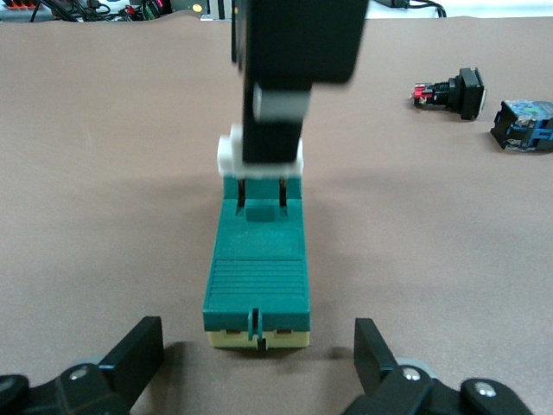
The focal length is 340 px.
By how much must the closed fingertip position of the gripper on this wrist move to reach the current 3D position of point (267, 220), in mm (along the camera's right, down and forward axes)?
(4, -58, 3)

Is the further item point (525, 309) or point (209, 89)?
point (209, 89)

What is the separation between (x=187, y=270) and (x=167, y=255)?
0.02m

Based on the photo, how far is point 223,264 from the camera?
0.15 m

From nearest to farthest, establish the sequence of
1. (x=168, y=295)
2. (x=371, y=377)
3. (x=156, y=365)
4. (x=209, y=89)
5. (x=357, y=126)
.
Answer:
(x=371, y=377) → (x=156, y=365) → (x=168, y=295) → (x=357, y=126) → (x=209, y=89)

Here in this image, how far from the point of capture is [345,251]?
19.3 cm

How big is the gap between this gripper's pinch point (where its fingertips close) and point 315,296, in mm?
35

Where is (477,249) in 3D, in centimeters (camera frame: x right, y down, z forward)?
(11.6, 2.2, 19.4)

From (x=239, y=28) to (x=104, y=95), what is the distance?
308 millimetres

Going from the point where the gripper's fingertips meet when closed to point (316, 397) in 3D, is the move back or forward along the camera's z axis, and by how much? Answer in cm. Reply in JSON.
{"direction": "back", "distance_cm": 3.1}

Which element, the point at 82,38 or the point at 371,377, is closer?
the point at 371,377

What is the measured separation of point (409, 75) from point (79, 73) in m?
0.40

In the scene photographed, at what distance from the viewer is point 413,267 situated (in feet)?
0.60

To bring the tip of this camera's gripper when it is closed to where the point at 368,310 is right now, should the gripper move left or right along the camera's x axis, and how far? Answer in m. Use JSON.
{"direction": "right", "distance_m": 0.054}

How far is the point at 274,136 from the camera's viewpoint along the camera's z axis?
0.463ft

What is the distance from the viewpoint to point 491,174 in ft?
0.83

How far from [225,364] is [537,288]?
0.16 meters

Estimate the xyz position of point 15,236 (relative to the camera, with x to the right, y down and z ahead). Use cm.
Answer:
(-15.9, 1.5, 20.0)

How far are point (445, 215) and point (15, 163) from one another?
0.32 metres

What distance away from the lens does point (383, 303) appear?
0.548ft

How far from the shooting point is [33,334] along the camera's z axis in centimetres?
15.3

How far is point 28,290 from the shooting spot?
171 millimetres

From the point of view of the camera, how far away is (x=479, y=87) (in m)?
0.30

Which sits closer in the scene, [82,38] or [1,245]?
[1,245]

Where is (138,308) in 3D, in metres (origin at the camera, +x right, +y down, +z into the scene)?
(-0.069, 0.048, 0.164)

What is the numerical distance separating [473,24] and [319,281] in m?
0.66

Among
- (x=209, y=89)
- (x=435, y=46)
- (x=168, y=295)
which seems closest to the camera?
(x=168, y=295)
